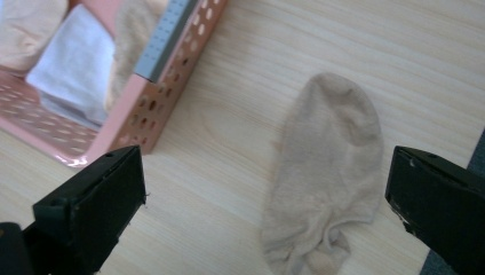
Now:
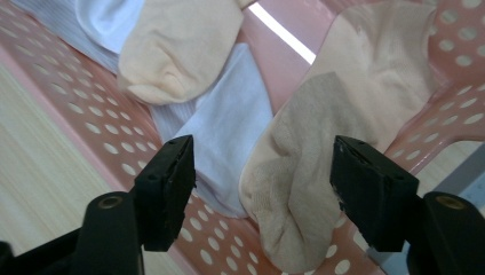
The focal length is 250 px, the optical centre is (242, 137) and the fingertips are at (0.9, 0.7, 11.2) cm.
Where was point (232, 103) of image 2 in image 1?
[77, 45]
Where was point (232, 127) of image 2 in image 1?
[83, 63]
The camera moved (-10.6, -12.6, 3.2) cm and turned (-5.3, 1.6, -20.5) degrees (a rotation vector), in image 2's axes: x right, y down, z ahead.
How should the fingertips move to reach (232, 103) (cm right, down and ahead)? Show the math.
In image 1: (77, 45)
Lens distortion: small
Corrected for the turn = (77, 45) rotated by (5.3, -1.6, 20.5) degrees = (108, -42)
Shift in y = -42 − 103 = -145 px
Pixels from centre = -42 − 137 = -179 px
Depth = (focal length × move down − pixels from centre × move ahead) / shift = (250 × (-12.6) − (-179) × 3.2) / (-145) = (-3150 − (-572.8)) / (-145) = -2577.2 / (-145) = 17.8 cm
Right of the camera = (x − centre x) × depth / focal length = (232 − 242) × 17.8 / 250 = -0.7 cm
Down from the camera = (y − centre y) × depth / focal length = (103 − 137) × 17.8 / 250 = -2.4 cm
Offset = (right, down, depth) − fingertips = (-0.7, -2.4, 17.8) − (0.9, 0.7, 11.2) = (-1.6, -3.1, 6.6) cm
If I closed now, would that point be between the fingertips? no
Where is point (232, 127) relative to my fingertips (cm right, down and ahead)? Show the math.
In image 1: (83, 63)
Lens distortion: small
Corrected for the turn = (83, 63) rotated by (5.3, -1.6, 20.5) degrees = (109, -20)
Shift in y = -20 − 127 = -147 px
Pixels from centre = -20 − 137 = -157 px
Depth = (focal length × move down − pixels from centre × move ahead) / shift = (250 × (-12.6) − (-157) × 3.2) / (-147) = (-3150 − (-502.4)) / (-147) = -2647.6 / (-147) = 18.0 cm
Right of the camera = (x − centre x) × depth / focal length = (232 − 242) × 18.0 / 250 = -0.7 cm
Down from the camera = (y − centre y) × depth / focal length = (127 − 137) × 18.0 / 250 = -0.7 cm
Offset = (right, down, depth) − fingertips = (-0.7, -0.7, 18.0) − (0.9, 0.7, 11.2) = (-1.6, -1.4, 6.8) cm
If I closed now, would that point be between the fingertips? no
